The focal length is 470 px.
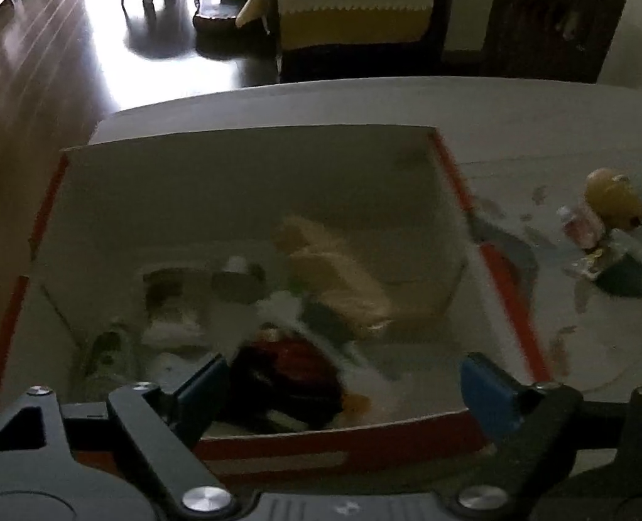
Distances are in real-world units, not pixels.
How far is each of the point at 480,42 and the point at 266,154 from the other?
2.181 metres

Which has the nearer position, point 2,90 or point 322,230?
point 322,230

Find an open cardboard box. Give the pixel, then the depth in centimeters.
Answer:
(249, 188), 35.7 centimeters

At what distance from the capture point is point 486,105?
0.564 m

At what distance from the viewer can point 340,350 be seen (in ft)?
0.918

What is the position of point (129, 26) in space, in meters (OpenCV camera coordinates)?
(-1.213, -1.443, 2.511)

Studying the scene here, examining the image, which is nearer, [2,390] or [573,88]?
[2,390]

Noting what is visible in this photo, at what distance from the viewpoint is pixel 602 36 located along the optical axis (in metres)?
1.218

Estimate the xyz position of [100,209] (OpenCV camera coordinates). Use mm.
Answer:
(-177, -39, 348)

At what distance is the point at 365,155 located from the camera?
0.345 meters

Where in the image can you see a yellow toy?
(615,201)

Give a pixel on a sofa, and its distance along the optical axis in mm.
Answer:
(357, 0), 1728 mm

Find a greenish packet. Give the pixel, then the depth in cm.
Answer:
[627,273], 39.3 cm

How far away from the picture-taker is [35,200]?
152.3cm

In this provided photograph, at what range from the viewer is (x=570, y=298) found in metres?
0.372

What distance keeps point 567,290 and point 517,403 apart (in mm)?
316

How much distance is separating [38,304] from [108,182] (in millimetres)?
118

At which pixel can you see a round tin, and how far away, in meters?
[237,282], 0.338 meters

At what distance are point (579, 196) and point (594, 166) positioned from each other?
8.0 cm

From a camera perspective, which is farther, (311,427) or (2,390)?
(311,427)

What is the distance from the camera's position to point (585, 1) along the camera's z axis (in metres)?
1.024

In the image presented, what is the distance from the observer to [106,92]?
78.48 inches

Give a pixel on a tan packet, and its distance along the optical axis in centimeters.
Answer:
(343, 276), 29.2 centimeters
